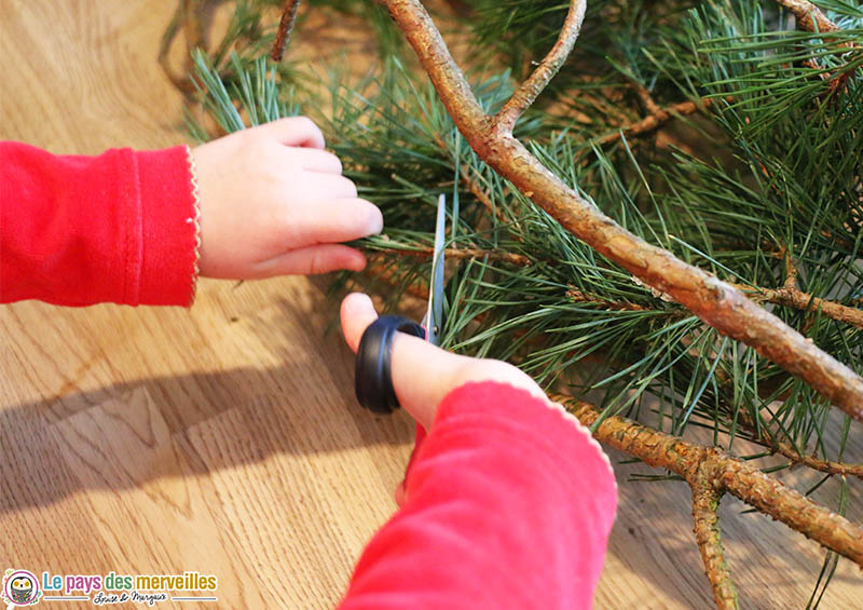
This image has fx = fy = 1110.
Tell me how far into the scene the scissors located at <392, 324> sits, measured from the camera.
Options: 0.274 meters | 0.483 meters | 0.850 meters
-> 0.483 meters
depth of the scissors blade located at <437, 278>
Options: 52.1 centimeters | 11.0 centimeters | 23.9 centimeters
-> 52.1 centimeters
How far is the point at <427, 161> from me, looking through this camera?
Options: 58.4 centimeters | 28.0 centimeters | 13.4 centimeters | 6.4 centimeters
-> 58.4 centimeters
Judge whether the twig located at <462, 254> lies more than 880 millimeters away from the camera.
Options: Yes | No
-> No
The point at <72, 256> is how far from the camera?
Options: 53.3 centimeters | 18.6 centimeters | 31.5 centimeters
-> 53.3 centimeters
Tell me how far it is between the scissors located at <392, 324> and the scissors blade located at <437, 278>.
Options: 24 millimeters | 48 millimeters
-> 48 millimeters
